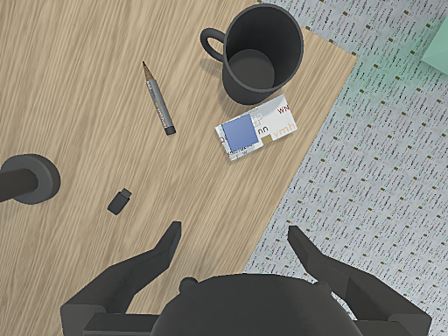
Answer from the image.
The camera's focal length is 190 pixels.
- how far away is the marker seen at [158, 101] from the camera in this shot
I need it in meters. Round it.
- 0.31 m from the camera.
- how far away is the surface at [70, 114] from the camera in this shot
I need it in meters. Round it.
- 0.33 m from the camera.
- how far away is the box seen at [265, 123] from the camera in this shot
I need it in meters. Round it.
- 0.31 m from the camera.
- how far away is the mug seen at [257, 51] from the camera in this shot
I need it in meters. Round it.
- 0.31 m from the camera.
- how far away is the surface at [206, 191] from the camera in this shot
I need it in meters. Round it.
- 0.36 m from the camera.
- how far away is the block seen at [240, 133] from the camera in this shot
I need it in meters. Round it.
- 0.27 m from the camera.
